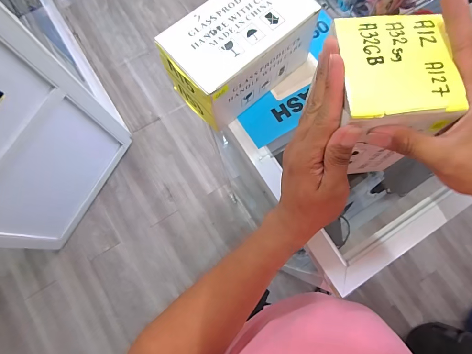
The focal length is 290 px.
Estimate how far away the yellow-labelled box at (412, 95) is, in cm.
29.8
